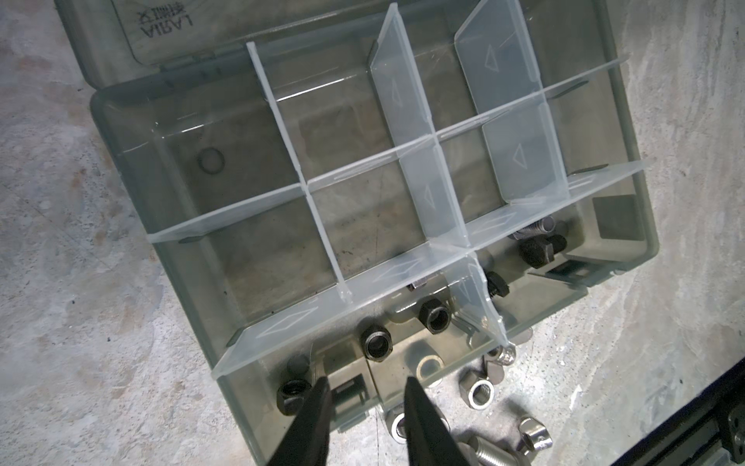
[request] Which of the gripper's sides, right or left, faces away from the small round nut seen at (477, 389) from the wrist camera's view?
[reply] left
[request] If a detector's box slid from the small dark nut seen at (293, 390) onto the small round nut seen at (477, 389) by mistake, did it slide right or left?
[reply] right
